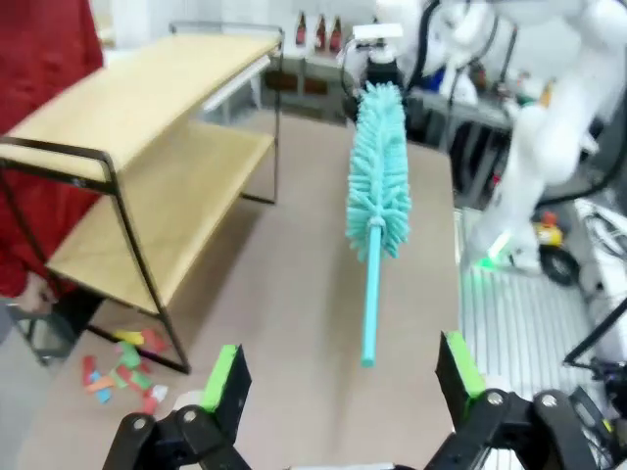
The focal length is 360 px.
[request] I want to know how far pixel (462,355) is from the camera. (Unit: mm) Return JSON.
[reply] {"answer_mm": 115}
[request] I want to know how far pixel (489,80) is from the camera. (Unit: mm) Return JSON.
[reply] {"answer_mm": 2115}
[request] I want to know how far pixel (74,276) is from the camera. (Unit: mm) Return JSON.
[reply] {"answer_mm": 371}
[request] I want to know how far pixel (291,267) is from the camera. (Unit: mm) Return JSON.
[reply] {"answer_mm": 631}
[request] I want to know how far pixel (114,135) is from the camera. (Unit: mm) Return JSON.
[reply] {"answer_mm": 268}
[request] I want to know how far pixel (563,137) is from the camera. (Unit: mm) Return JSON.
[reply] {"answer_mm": 606}
